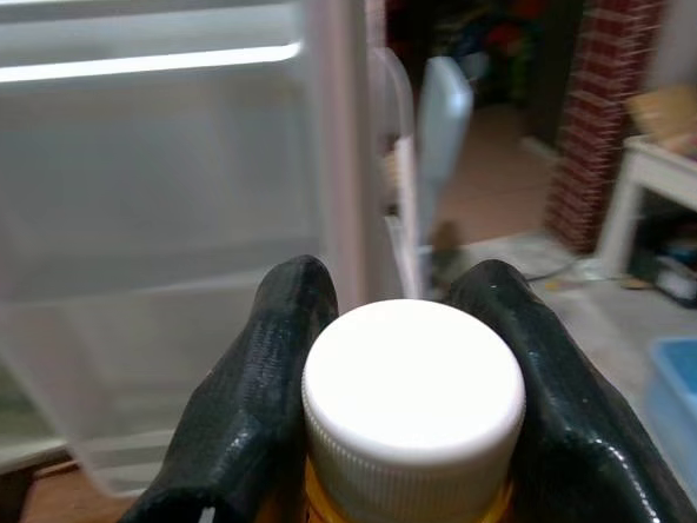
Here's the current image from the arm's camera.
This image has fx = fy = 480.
is the spot at (366,505) nearer to camera compared to the spot at (325,238)
(a) Yes
(b) No
a
What distance separates the spot at (597,119) from the camera?
(a) 84.6 cm
(b) 179.1 cm
(c) 123.1 cm
c
What's the depth to the spot at (298,397)?
(a) 6.2 cm
(b) 2.9 cm
a
